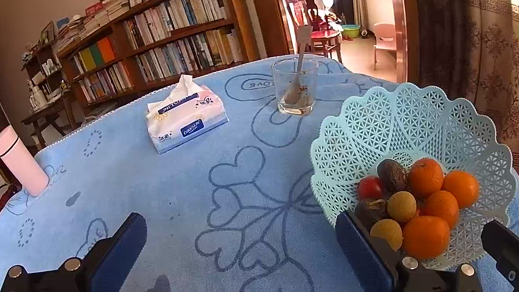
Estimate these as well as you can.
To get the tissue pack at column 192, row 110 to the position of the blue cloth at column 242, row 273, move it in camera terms 75 millimetres to the right, 167 millimetres down and 175 millimetres back.
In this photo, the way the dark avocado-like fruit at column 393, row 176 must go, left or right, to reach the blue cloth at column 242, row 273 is left.
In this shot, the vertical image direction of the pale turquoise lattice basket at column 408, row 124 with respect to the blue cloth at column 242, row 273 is up.
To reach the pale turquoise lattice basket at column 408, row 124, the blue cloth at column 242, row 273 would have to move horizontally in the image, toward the right.
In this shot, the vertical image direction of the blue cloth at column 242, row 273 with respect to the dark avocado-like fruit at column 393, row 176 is down.
